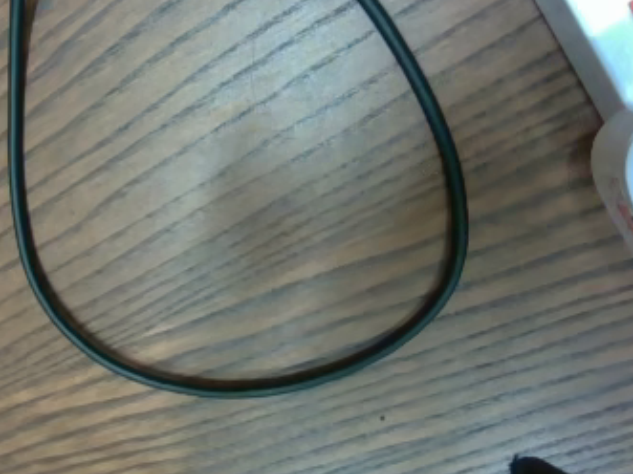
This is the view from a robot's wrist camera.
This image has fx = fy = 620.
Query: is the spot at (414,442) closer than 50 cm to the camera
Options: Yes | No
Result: Yes
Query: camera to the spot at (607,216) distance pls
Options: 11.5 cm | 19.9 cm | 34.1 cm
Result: 19.9 cm
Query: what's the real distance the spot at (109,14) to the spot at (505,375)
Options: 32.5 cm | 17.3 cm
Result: 17.3 cm
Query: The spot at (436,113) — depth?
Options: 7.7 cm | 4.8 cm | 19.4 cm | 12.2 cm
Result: 19.4 cm
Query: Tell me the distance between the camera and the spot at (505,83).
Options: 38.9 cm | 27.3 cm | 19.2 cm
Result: 19.2 cm
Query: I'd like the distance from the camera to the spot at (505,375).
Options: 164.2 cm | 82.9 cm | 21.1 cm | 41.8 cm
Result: 21.1 cm
